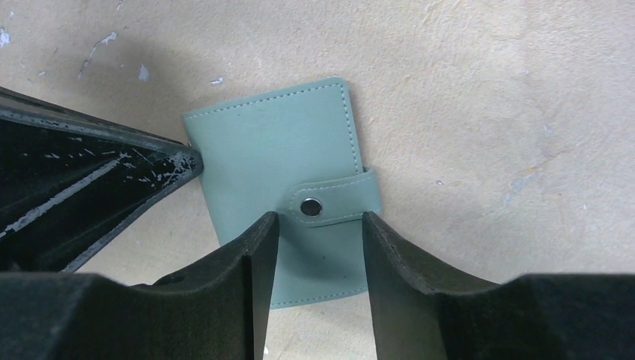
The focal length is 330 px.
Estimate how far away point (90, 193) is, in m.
0.116
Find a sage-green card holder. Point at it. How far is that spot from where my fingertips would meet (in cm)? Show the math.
Where the fingertips would meet: pixel (320, 218), depth ≈ 15.0 cm
Sage-green card holder: pixel (274, 139), depth ≈ 14.8 cm
Ahead = object depth - fingertip depth = 14.8 - 15.0 = -0.2 cm
Right of the fingertips ≈ -2.1 cm
Down from the fingertips ≈ -3.6 cm
Total distance = √(ahead² + right² + down²) = √((-0.2)² + (-2.1)² + (-3.6)²) = 4.2 cm
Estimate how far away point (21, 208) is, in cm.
10.1
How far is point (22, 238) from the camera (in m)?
0.103
